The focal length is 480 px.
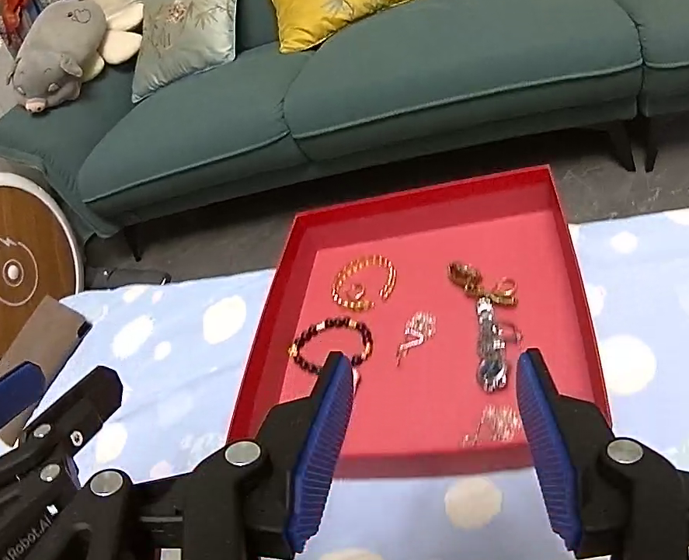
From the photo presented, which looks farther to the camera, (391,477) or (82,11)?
(82,11)

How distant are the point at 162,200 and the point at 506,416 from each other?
1071 millimetres

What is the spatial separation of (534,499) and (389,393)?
131 mm

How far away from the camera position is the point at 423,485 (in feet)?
0.925

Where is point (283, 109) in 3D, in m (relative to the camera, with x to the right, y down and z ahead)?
(-0.132, -0.343, 0.929)

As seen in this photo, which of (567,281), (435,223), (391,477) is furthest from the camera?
(435,223)

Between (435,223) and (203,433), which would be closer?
(203,433)

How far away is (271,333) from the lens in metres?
0.381

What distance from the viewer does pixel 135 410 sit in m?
0.430

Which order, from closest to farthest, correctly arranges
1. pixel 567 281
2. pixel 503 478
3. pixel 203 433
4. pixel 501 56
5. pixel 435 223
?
pixel 503 478 < pixel 567 281 < pixel 203 433 < pixel 435 223 < pixel 501 56

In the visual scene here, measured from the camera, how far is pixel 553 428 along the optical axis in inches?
3.34

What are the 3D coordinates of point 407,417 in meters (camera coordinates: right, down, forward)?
(0.041, 0.096, 0.322)

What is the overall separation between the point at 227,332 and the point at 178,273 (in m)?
0.946

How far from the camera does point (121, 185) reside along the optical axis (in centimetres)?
112.4

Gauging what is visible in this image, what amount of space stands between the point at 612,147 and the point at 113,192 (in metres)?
1.269

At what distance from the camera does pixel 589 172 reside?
3.136 ft

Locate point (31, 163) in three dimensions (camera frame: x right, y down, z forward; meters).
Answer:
(-0.924, -0.299, 1.139)

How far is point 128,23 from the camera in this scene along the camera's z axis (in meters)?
1.347

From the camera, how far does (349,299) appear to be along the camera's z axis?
16.54 inches

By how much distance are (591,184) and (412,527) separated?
0.906 metres

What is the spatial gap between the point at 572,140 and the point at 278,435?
3.874 ft

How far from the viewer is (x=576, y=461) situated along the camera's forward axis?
7.4cm

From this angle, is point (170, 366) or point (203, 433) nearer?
point (203, 433)
